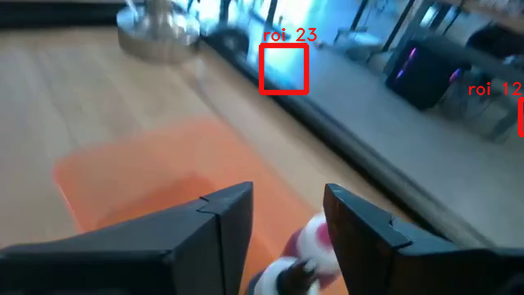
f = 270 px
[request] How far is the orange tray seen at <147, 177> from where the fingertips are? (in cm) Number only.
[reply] 19.6
